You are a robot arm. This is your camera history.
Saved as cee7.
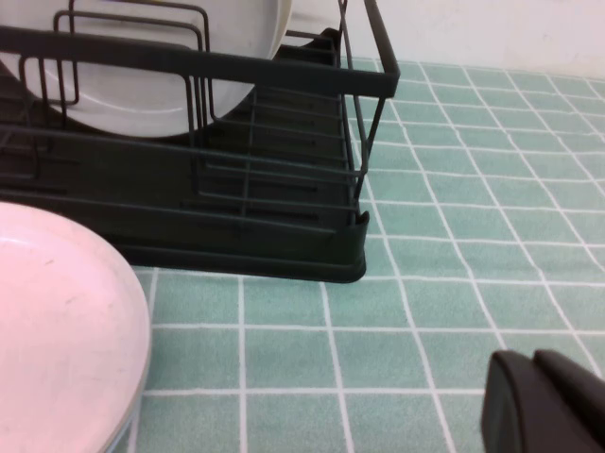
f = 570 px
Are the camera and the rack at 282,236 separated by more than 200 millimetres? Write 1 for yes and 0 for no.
1
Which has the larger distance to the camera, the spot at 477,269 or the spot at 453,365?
The spot at 477,269
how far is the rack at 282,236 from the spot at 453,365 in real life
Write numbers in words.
One hundred twenty-two millimetres
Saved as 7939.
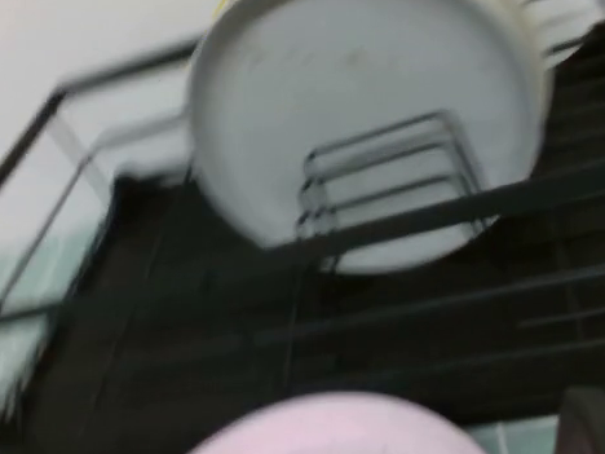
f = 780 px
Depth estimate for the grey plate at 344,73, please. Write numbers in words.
Four hundred forty-three millimetres
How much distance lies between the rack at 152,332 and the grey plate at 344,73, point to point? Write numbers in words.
Two hundred fifteen millimetres
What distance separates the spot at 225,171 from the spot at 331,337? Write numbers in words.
One hundred twenty-one millimetres
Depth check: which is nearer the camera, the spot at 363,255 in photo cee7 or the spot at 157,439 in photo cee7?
The spot at 157,439 in photo cee7
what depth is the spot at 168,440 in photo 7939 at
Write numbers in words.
Four hundred thirty-six millimetres
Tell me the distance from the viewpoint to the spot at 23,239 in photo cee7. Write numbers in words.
Three hundred six millimetres
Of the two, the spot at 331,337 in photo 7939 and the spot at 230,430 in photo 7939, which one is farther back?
The spot at 331,337 in photo 7939
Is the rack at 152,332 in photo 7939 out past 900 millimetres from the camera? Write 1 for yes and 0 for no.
0
